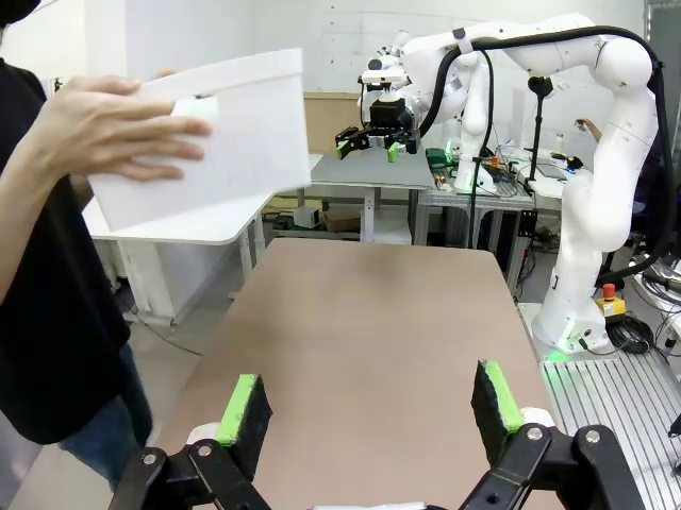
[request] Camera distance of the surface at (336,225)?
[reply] 2343 mm.
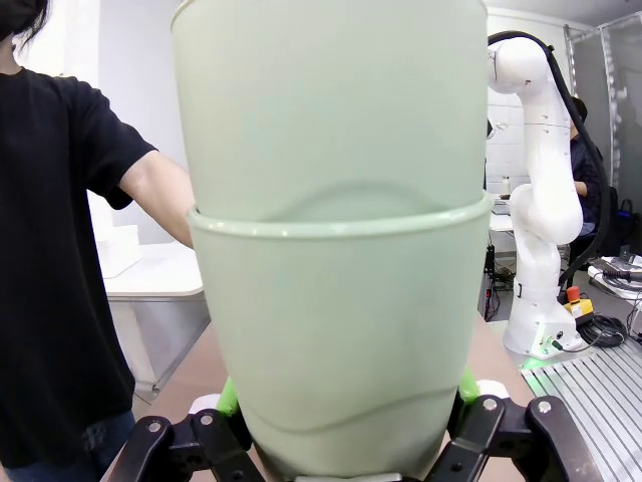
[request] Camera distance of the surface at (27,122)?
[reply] 366 mm.
